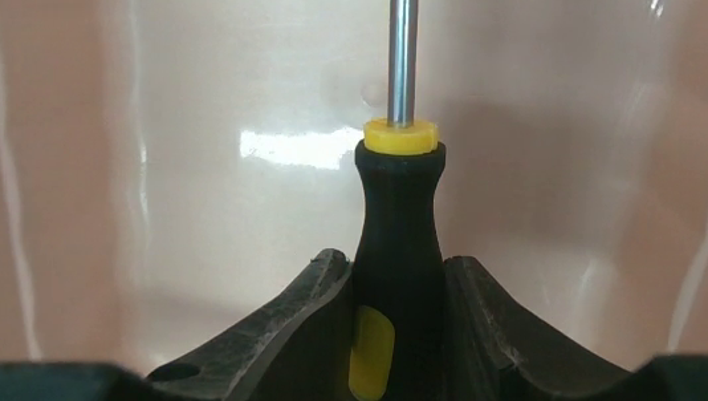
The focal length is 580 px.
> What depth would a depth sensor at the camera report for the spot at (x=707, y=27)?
roughly 5.8 inches
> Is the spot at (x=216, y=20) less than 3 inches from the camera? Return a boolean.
false
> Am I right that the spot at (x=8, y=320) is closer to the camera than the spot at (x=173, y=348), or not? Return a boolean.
true
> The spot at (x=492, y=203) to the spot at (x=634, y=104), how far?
roughly 2.0 inches
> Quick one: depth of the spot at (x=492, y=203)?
roughly 7.0 inches
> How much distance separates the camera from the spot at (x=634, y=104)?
roughly 6.2 inches
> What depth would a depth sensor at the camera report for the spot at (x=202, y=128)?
roughly 7.3 inches
